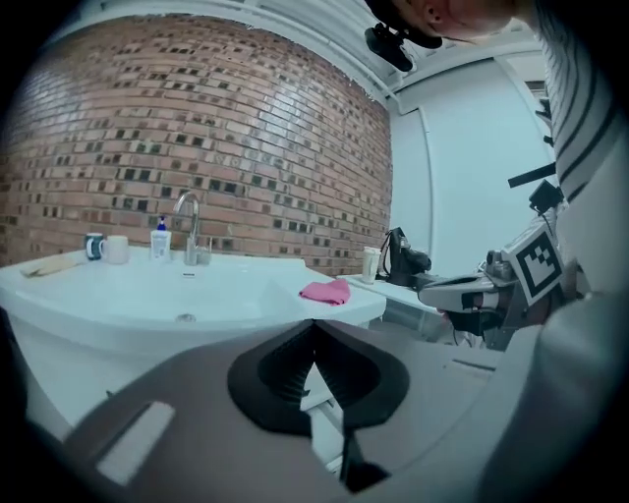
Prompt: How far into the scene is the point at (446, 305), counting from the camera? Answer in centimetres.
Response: ~14.8 cm

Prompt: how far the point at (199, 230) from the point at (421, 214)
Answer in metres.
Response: ~1.430 m

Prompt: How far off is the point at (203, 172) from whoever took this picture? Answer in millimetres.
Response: ~492 mm

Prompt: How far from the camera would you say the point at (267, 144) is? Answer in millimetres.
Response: ~619 mm

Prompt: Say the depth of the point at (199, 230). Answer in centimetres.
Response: ~51.8 cm

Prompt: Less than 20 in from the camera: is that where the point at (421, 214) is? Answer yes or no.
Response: No

